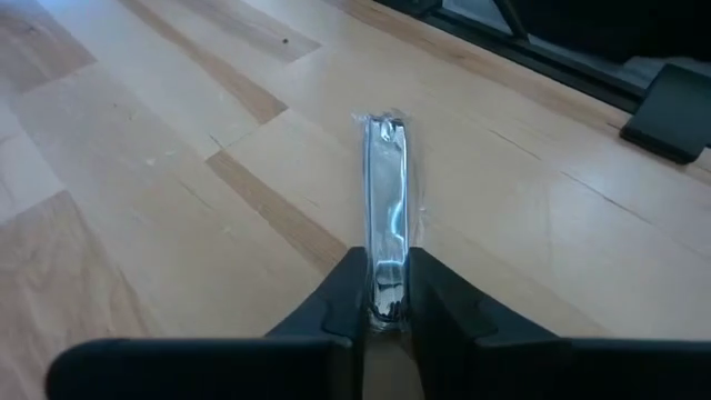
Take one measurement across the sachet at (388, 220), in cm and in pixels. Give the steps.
True size ≈ 1.6 cm
Endpoints: (366, 222), (421, 219)
Size in the image = √((421 − 366)² + (222 − 219)²) = 55 px
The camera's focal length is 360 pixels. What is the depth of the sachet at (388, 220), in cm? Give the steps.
Depth = focal length × true size / size in the image = 360 × 1.6 / 55 = 10.5 cm
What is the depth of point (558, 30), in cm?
16.4
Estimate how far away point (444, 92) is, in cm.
14.0
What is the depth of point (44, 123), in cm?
13.2
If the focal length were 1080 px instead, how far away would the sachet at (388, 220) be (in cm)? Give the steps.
Depth = focal length × true size / size in the image = 1080 × 1.6 / 55 = 31.4 cm
